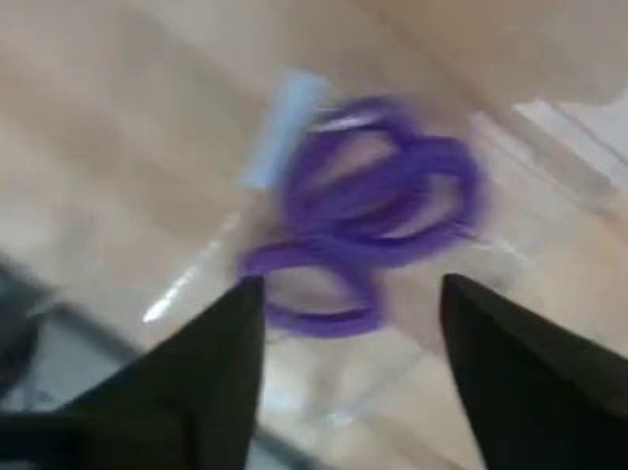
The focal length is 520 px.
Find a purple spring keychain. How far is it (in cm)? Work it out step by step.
Position in the image: (342, 242)
Edge pixels: (285, 181), (412, 262)
Size in pixels = sqrt((412 - 285)**2 + (262 - 181)**2) = 151 px
True size ~ 4.9 cm
Depth = focal length * true size / size in pixels = 520 * 4.9 / 151 = 16.9 cm
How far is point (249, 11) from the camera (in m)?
0.148
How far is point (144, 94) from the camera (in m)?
0.170
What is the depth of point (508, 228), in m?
0.169
